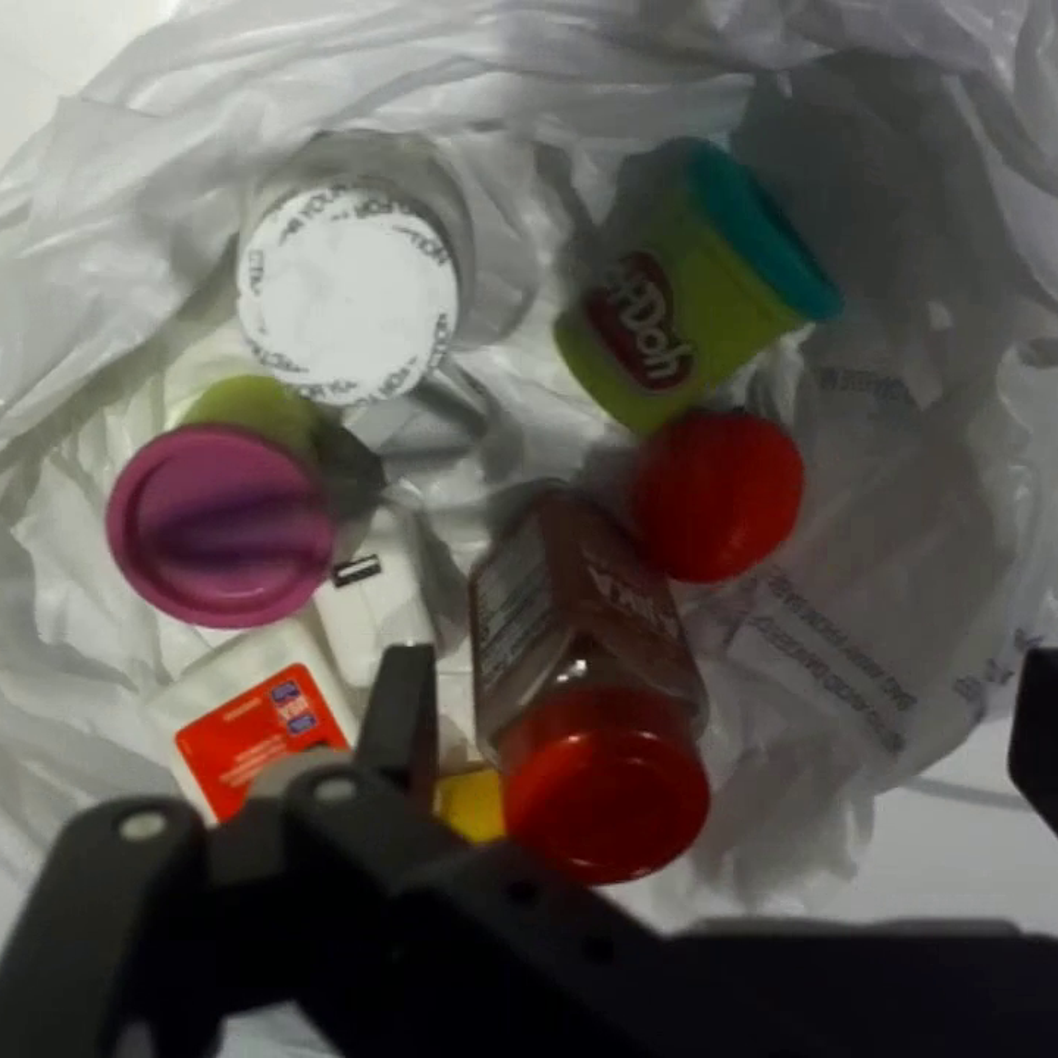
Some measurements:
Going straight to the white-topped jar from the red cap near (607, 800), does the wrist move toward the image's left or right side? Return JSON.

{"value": "left"}

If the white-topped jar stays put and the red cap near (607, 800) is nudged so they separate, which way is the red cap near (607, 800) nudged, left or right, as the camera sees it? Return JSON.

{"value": "right"}

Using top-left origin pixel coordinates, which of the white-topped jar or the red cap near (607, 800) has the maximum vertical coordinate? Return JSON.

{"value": "the red cap"}

